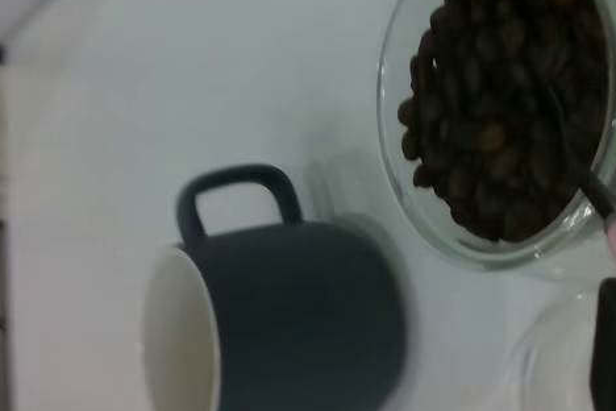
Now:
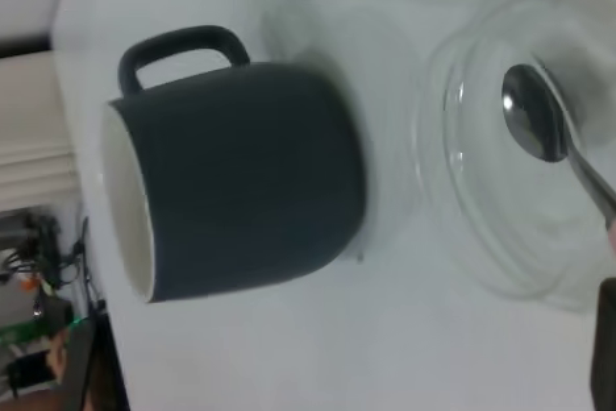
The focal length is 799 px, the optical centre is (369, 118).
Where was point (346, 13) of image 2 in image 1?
hidden
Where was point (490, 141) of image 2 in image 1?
[566, 391]
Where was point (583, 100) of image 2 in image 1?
out of view
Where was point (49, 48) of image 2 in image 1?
[1, 62]
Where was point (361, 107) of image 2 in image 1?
[414, 294]
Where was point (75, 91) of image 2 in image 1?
[27, 119]
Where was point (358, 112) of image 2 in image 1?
[410, 297]
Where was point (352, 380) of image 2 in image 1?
out of view
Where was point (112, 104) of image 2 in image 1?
[188, 255]
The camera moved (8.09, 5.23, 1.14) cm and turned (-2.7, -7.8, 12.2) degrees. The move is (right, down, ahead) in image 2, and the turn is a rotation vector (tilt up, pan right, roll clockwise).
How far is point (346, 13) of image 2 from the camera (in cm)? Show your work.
In image 1: hidden, so can't triangulate
Estimated depth ≈ 31.8 cm
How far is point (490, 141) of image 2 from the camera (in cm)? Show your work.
In image 1: (566, 391)
Lens distortion: small
Without the rotation = (566, 391) rotated by (2.7, 7.8, -12.2) degrees = (734, 301)
Disparity in x = 734 - 490 = 244 px
Pixels from centre = 734 - 369 = 365 px
Depth = (focal length · move right - pixels from centre · move ahead) / disparity = (799 · 8.09 - 365 · 1.14) / 244 = (6463.91 - 416.1) / 244 = 6047.81 / 244 = 24.8 cm
